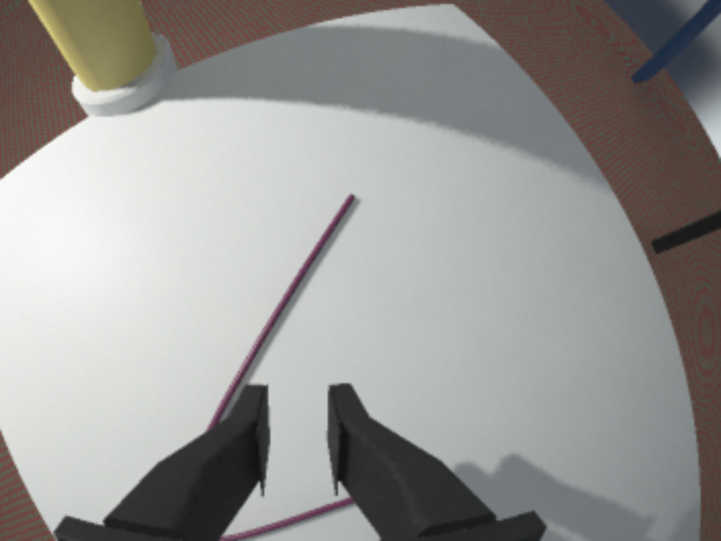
<question>Report the depth value at pixel column 310, row 148. Report lengths in m. Reply in plain English.</question>
<answer>Its depth is about 0.227 m.</answer>
<question>how far away is pixel column 322, row 304 from the camera in this shot
Report lengths in m. Reply in plain English.</question>
<answer>Depth: 0.201 m.</answer>
<question>Less than 0.3 m from the camera: is that where pixel column 152, row 431 is? Answer yes or no.</question>
<answer>Yes.</answer>
<question>Guess how far pixel column 533, row 480 is from the lens. Report lengths in m. Reply in plain English.</question>
<answer>That's 0.200 m.</answer>
